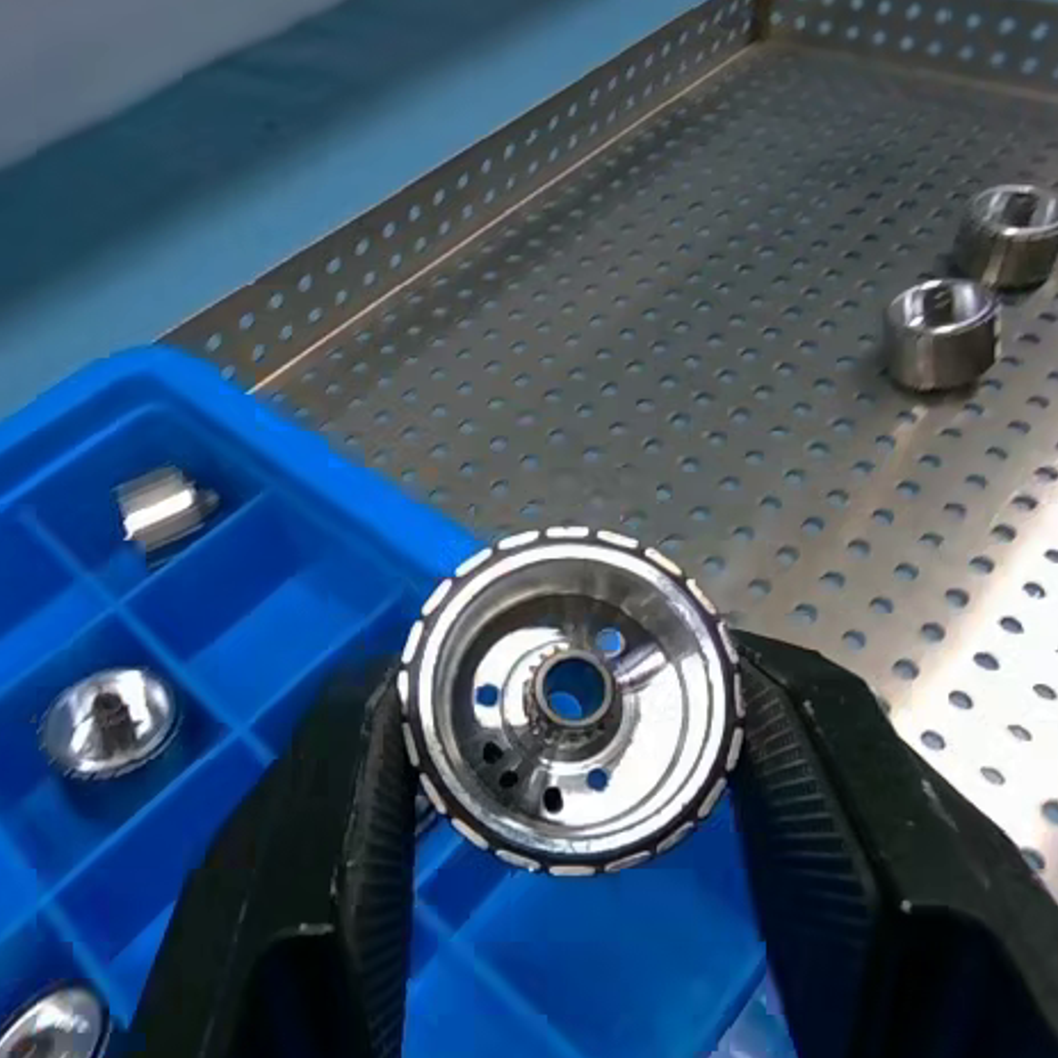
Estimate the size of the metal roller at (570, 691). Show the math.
True size ≈ 3.6 cm
Endpoints: (547, 531), (596, 872)
Size in the image = √((596 - 547)² + (872 - 531)²) = 345 px
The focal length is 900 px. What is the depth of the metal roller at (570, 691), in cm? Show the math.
Depth = focal length · true size / size in the image = 900 · 3.6 / 345 = 9.4 cm
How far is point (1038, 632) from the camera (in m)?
0.249
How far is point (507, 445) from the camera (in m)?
0.335
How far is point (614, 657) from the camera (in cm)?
9.9
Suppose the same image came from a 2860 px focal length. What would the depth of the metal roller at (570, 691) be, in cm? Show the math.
Depth = focal length · true size / size in the image = 2860 · 3.6 / 345 = 29.8 cm
